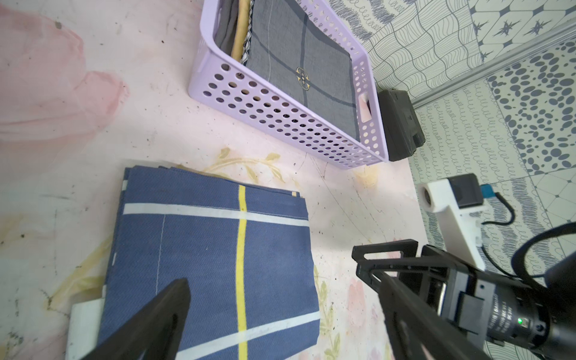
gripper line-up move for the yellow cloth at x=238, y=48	Left 5.7 cm / up 10.7 cm.
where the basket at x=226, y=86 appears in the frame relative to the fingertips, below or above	Above.
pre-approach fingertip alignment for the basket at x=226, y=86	Left 6.0 cm / up 7.1 cm.
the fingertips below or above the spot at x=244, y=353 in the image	Above.
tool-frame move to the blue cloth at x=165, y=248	Left 10.2 cm / down 4.1 cm / forward 6.5 cm.
